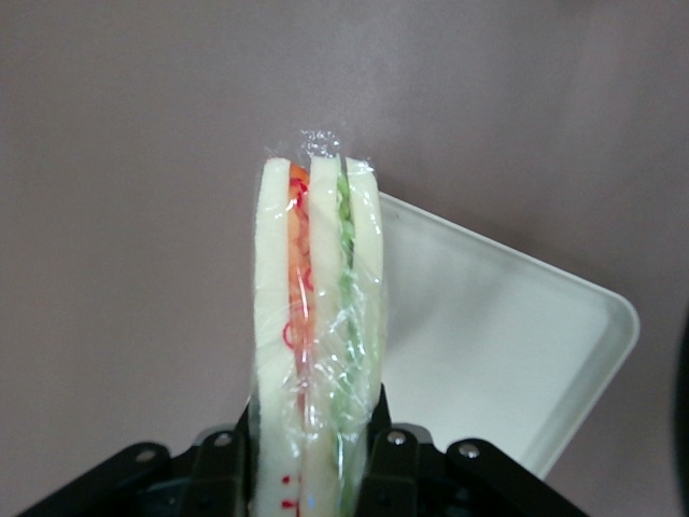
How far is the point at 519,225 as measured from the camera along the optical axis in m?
0.318

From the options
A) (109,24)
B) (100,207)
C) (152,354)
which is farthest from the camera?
(152,354)

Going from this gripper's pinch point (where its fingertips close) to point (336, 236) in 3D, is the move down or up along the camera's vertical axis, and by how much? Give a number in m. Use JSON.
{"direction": "up", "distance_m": 0.061}

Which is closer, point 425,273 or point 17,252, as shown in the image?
point 425,273

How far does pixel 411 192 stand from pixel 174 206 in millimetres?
196

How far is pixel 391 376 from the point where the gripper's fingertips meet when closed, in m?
0.211

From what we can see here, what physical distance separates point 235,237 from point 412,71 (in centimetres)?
19.0

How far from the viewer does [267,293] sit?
0.138 metres

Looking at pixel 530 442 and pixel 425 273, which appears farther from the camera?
pixel 530 442

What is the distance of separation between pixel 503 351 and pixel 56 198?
40.2 centimetres

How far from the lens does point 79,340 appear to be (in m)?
0.391

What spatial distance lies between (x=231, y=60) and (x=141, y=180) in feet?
0.406

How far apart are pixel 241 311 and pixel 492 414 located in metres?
0.234

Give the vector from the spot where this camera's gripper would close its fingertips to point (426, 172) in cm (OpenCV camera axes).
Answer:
(6.9, -11.9, 16.1)

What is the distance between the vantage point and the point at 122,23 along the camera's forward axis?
0.315m

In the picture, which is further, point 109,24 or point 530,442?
point 530,442

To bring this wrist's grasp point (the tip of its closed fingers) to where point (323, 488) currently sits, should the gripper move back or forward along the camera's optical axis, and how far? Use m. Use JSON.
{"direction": "back", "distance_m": 0.037}

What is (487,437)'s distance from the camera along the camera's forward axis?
35.9 centimetres

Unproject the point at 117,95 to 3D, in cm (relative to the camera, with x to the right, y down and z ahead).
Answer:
(-18.5, -13.1, 32.9)

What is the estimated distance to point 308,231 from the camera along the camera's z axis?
146mm

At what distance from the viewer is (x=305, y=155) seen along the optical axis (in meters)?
0.323

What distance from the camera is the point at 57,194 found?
0.356 meters

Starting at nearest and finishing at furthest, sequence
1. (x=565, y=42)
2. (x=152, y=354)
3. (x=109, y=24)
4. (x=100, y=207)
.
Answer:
(x=565, y=42) → (x=109, y=24) → (x=100, y=207) → (x=152, y=354)

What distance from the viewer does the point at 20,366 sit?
15.99 inches

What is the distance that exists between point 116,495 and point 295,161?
268 millimetres

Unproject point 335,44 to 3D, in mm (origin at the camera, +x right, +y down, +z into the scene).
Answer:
(-10, -157, 301)

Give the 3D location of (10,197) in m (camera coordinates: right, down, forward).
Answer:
(-0.299, -0.054, 0.362)
